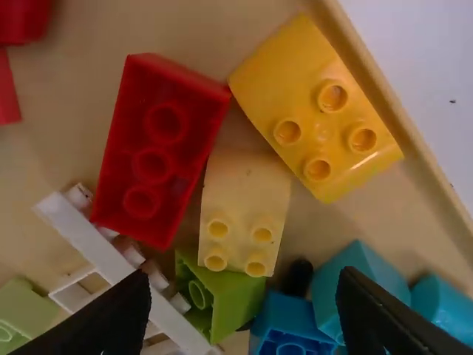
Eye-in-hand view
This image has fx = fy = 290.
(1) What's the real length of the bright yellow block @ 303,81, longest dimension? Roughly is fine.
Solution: 2 in
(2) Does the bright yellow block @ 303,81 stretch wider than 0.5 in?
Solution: yes
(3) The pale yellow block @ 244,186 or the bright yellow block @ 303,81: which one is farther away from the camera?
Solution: the pale yellow block
